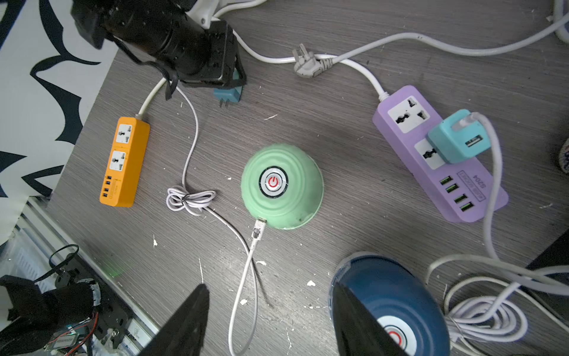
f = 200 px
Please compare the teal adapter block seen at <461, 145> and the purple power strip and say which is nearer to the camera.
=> Weighing the teal adapter block seen at <461, 145> against the purple power strip for camera distance, the nearer is the teal adapter block.
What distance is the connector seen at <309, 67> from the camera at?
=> The photo places the connector seen at <309, 67> at a depth of 29.5 centimeters.
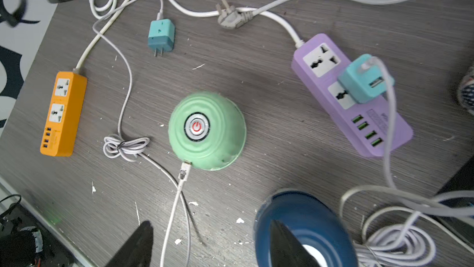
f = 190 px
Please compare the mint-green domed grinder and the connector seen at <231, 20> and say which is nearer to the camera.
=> Weighing the mint-green domed grinder against the connector seen at <231, 20> for camera distance, the nearer is the mint-green domed grinder.
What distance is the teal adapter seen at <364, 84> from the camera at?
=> The photo places the teal adapter seen at <364, 84> at a depth of 19.3 centimeters.
